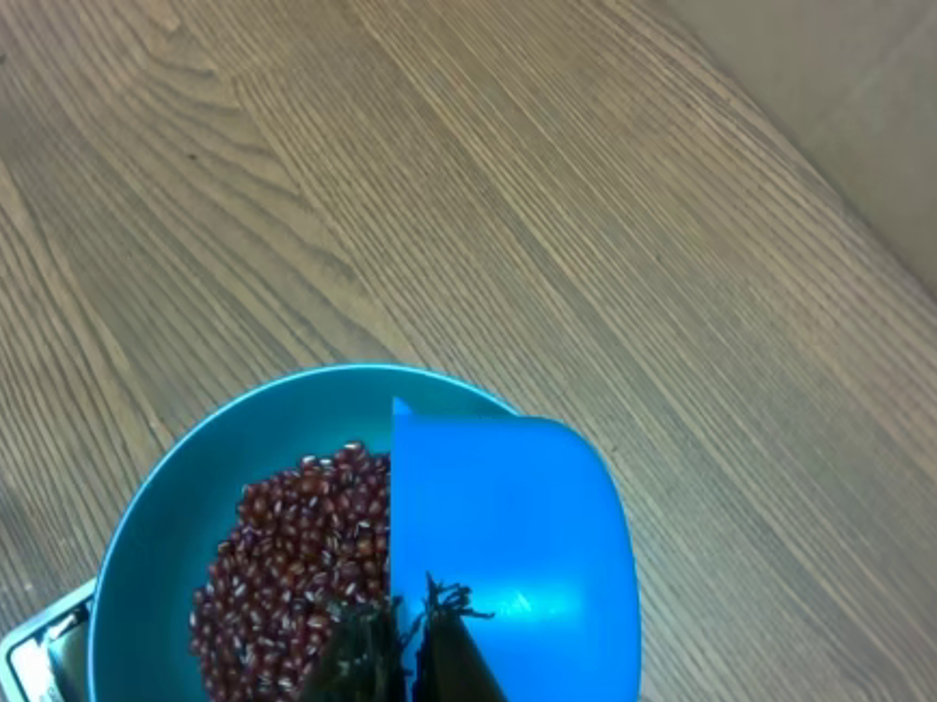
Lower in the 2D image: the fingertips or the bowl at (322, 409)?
the fingertips
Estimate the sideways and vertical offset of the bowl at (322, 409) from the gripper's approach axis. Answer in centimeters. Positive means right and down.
-3.7, 4.3
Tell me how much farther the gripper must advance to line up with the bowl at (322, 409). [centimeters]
15.8
